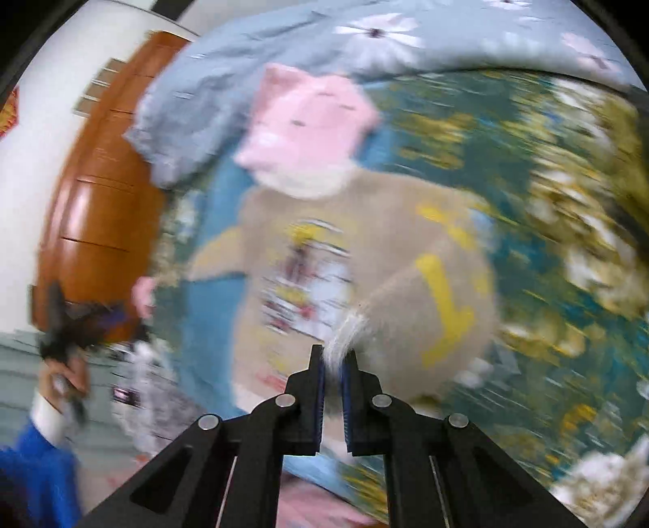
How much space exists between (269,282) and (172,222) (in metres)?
0.589

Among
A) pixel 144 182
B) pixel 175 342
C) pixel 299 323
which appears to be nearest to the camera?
pixel 299 323

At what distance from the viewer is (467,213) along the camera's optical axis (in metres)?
0.272

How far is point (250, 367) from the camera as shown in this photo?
436 millimetres

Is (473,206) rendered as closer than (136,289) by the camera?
Yes

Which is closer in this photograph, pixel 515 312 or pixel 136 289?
pixel 515 312

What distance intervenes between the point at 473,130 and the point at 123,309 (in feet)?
4.328

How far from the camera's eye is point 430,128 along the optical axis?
31.3 cm

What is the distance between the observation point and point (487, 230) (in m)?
0.258

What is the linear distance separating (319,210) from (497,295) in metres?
0.285

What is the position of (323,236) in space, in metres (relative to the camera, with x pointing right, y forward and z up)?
(-0.010, 0.377, 0.073)

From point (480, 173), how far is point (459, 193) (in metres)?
0.047

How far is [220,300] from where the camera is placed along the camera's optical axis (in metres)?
0.519

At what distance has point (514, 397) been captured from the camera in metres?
0.212

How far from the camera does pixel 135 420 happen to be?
0.654m

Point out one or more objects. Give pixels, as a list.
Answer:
- wooden headboard [97, 195]

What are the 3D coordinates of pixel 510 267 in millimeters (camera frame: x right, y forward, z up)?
(212, 240, 20)

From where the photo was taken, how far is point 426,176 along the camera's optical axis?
0.311m
